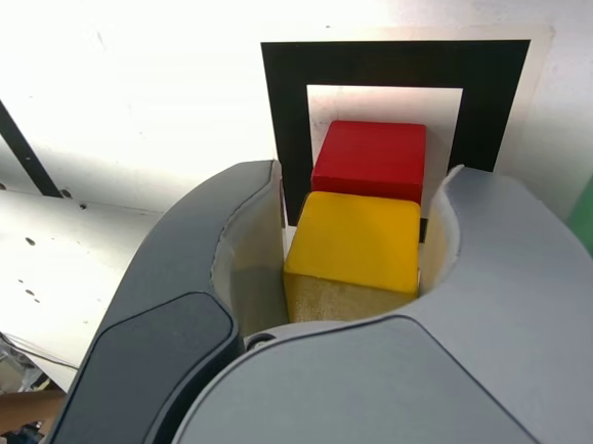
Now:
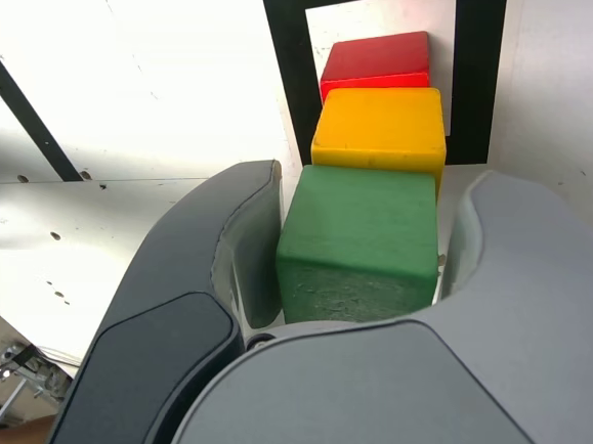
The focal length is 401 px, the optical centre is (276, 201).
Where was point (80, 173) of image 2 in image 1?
[60, 191]
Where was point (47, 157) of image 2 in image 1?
[28, 171]
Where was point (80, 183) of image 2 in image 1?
[59, 200]
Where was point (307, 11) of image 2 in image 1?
[309, 87]
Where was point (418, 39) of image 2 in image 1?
[416, 131]
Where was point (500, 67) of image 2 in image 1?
[495, 168]
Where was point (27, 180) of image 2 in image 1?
[4, 188]
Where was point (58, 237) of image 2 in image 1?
[33, 243]
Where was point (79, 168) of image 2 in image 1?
[60, 186]
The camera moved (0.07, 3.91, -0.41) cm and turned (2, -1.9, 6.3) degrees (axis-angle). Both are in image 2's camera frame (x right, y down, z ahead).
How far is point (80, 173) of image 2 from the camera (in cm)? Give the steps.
Match in image 1: (60, 191)
Lens distortion: small
Corrected for the turn = (60, 191) rotated by (-2, 1.9, -6.3) degrees = (78, 228)
Parallax in y = 228 - 173 = 55 px
Pixels from centre = 228 - 201 = 27 px
Depth = (focal length * move down - pixels from centre * move ahead) / parallax = (401 * 3.91 - 27 * (-0.41)) / 55 = (1567.91 - (-11.07)) / 55 = 1578.98 / 55 = 28.7 cm
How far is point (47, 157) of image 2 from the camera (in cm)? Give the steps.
Match in image 1: (28, 171)
Lens distortion: small
Corrected for the turn = (28, 171) rotated by (-2, 1.9, -6.3) degrees = (45, 212)
Parallax in y = 212 - 157 = 55 px
Pixels from centre = 212 - 201 = 11 px
Depth = (focal length * move down - pixels from centre * move ahead) / parallax = (401 * 3.91 - 11 * (-0.41)) / 55 = (1567.91 - (-4.51)) / 55 = 1572.42 / 55 = 28.6 cm
